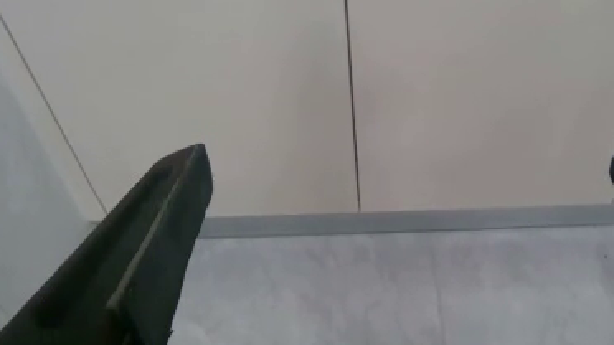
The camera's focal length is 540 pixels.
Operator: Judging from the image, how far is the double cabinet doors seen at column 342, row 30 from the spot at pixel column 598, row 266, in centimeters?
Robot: Roughly 60.0 cm.
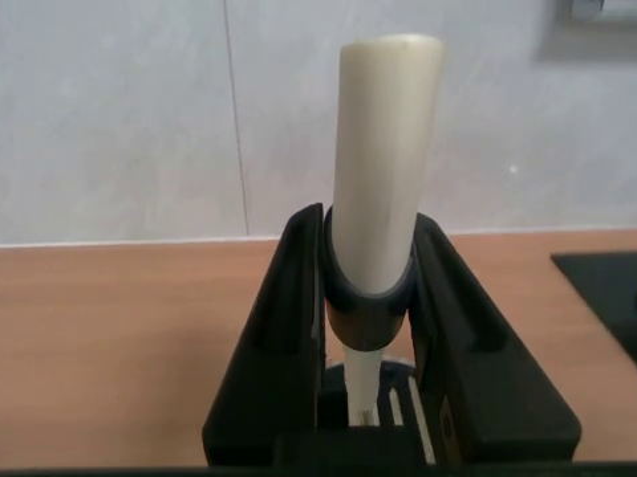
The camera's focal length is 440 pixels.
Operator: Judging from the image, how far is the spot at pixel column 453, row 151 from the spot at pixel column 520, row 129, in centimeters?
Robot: Roughly 10.9 cm.
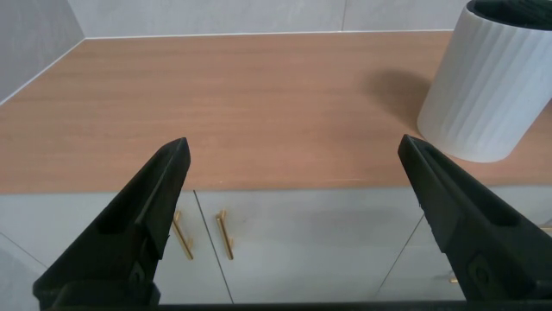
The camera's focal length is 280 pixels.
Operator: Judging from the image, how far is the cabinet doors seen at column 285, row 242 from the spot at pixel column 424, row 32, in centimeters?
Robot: Roughly 73.6 cm.
